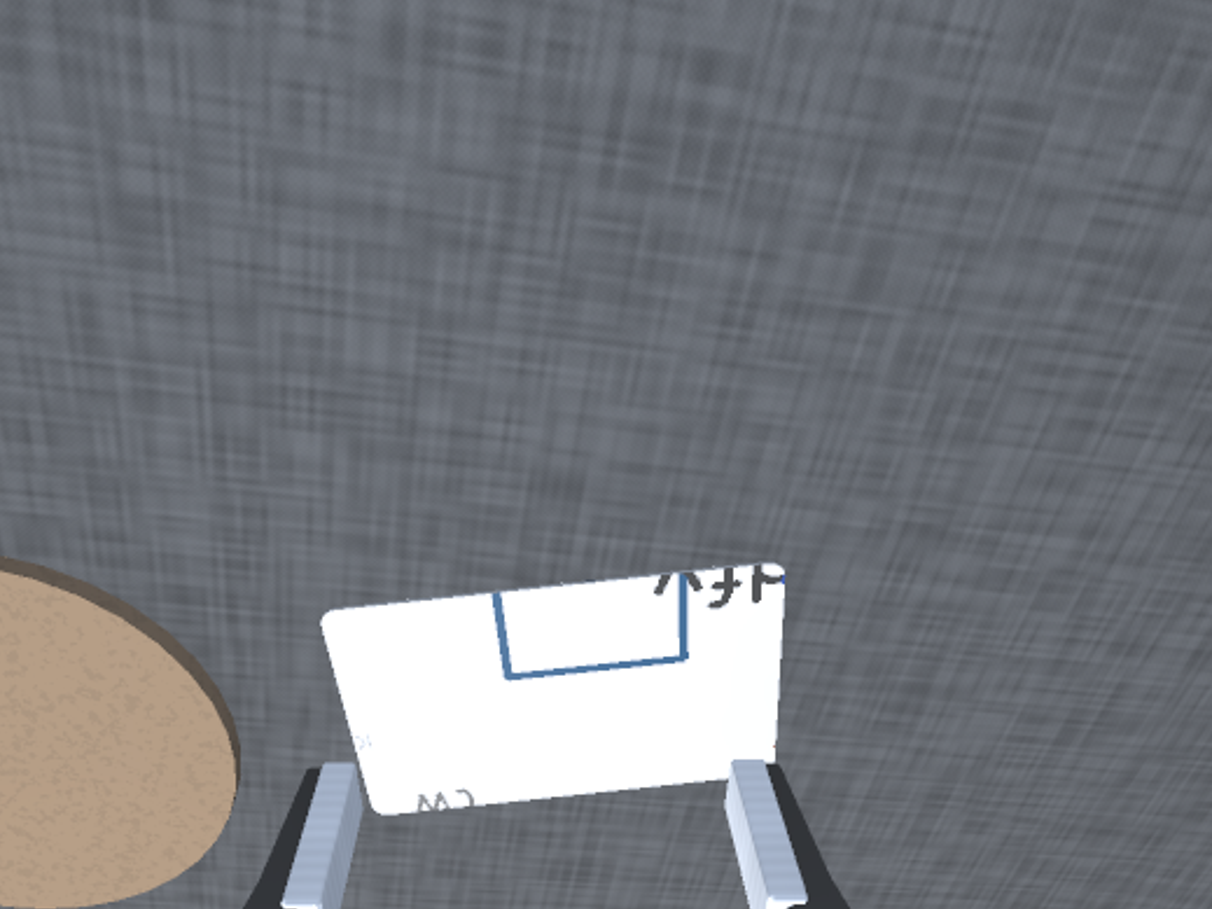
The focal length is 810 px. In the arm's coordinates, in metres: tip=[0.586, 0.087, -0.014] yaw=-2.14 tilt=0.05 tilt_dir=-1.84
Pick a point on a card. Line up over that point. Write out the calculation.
Card: pixel (561, 685)
Spot straight below the gripper: (538, 697)
Offset right in the image ≈ 0.005 m
Offset up in the image ≈ 0.003 m
Image right, in the arm's axes = (cos(yaw), sin(yaw)) = (cos(-2.14), sin(-2.14)) = (-0.539, -0.842)
Image up, in the arm's axes = (-sin(yaw), cos(yaw)) = (0.842, -0.539)
Move = offset right × image right + offset up × image up = 0.005 × (-0.539, -0.842) + 0.003 × (0.842, -0.539) = (0.000, -0.006) m
Goal = tip + move = (0.586, 0.087) + (0.000, -0.006) = (0.586, 0.081) m
Length of the move = √(0.000² + (-0.006)²) = 0.006 m
Already lined up (within 0.02 m)? 0.006 < 0.02, so yes
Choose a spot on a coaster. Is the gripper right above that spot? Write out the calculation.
Coaster: pixel (3, 732)
Spot straight below the gripper: (538, 697)
Offset right in the image ≈ -0.101 m
Offset up in the image ≈ 0.000 m
Image right, in the arm's axes = (cos(yaw), sin(yaw)) = (cos(-2.14), sin(-2.14)) = (-0.539, -0.842)
Image up, in the arm's axes = (-sin(yaw), cos(yaw)) = (0.842, -0.539)
Move = offset right × image right + offset up × image up = -0.101 × (-0.539, -0.842) + 0.000 × (0.842, -0.539) = (0.054, 0.085) m
Goal = tip + move = (0.586, 0.087) + (0.054, 0.085) = (0.640, 0.172) m
Length of the move = √(0.054² + 0.085²) = 0.101 m
Lined up (within 0.02 m)? 0.101 ≥ 0.02, so no
